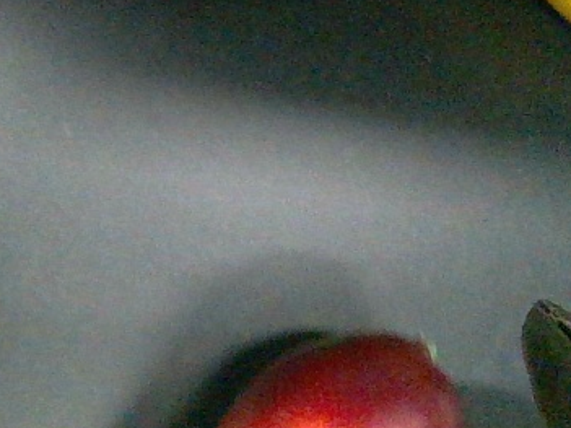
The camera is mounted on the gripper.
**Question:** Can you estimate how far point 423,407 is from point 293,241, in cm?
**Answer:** 7cm

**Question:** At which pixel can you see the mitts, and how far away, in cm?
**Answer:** I don't see the mitts anywhere in the frame.

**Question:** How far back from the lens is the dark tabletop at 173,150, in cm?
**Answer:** 21cm

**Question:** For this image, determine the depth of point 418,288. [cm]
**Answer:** 25cm

